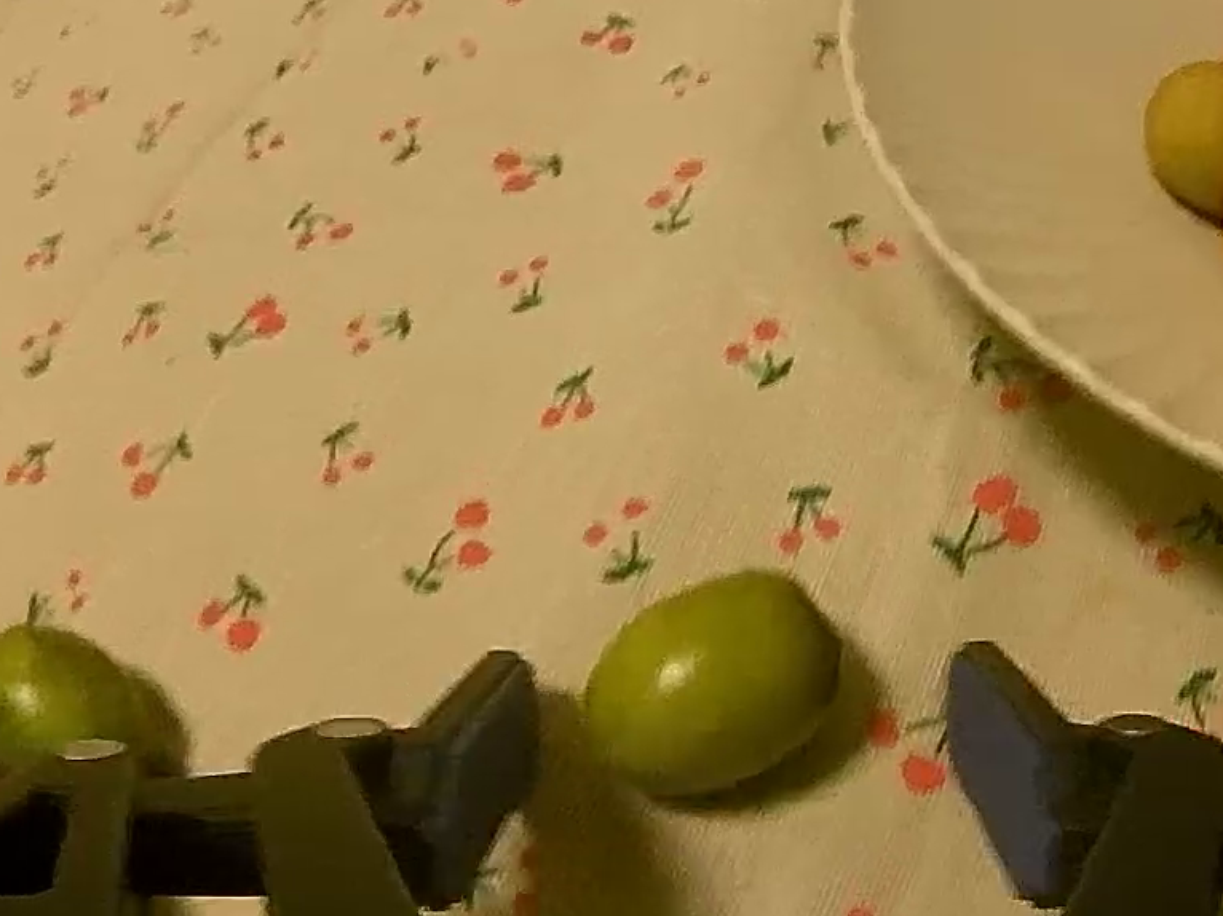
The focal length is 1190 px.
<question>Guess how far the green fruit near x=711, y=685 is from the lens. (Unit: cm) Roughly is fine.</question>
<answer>about 14 cm</answer>
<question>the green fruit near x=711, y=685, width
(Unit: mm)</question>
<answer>about 35 mm</answer>
